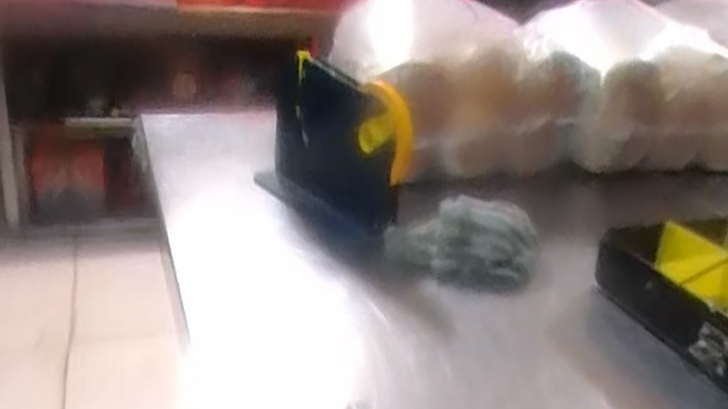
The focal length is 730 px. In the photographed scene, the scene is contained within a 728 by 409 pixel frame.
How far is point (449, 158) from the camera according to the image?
0.778m

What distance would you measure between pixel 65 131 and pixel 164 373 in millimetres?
982

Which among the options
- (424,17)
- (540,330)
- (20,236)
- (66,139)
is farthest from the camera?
(20,236)

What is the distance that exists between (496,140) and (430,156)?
3.05 inches

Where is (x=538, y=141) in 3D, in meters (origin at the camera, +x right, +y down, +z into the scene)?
(0.192, -0.070, 0.801)

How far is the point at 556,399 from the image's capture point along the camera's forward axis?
0.483 m

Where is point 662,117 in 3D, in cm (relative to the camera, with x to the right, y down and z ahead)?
(33.6, -9.8, 82.1)

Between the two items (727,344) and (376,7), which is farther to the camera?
(376,7)

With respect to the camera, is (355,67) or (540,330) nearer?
(540,330)

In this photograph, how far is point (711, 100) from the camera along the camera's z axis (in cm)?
84.2

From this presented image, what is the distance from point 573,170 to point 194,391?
3.099 feet

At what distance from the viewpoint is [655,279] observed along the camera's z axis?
56.7cm

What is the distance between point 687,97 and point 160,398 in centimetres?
115.6

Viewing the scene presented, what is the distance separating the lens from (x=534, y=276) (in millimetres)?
638

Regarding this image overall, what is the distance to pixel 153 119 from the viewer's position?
0.868 meters

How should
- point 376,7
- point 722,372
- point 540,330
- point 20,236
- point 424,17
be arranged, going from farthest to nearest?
point 20,236, point 424,17, point 376,7, point 540,330, point 722,372

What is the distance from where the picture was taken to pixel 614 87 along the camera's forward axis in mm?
789

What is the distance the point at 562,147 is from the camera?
2.654 feet

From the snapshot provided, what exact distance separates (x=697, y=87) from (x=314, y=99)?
44.1cm

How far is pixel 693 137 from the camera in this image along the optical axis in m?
0.857

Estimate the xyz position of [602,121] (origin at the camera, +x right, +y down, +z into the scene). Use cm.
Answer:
(26.3, -9.1, 80.3)

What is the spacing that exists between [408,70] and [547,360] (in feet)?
1.059

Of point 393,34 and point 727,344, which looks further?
point 393,34
